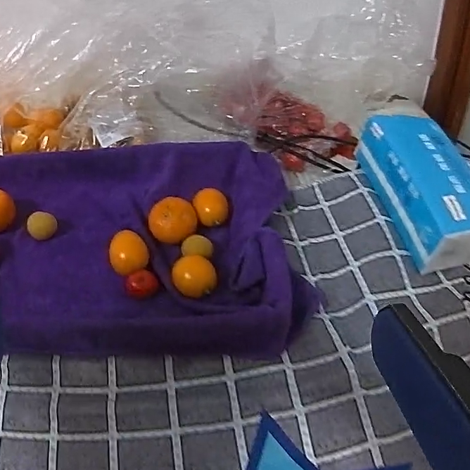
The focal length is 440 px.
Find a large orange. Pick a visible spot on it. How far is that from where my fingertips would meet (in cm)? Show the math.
Where the fingertips would meet: pixel (193, 300), depth ~ 12.9 cm
Large orange: pixel (172, 219), depth ~ 36.6 cm
Ahead = object depth - fingertip depth = 36.6 - 12.9 = 23.7 cm
Right of the fingertips ~ -1.5 cm
Down from the fingertips ~ -0.4 cm
Total distance = sqrt(ahead**2 + right**2 + down**2) = sqrt(23.7**2 + (-1.5)**2 + (-0.4)**2) = 23.8 cm
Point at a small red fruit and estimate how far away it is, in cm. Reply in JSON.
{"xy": [141, 283], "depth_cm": 33.1}
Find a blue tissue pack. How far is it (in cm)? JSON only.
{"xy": [428, 187], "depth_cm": 33.1}
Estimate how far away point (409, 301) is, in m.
0.313
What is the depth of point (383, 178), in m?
0.384
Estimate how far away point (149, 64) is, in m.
0.422
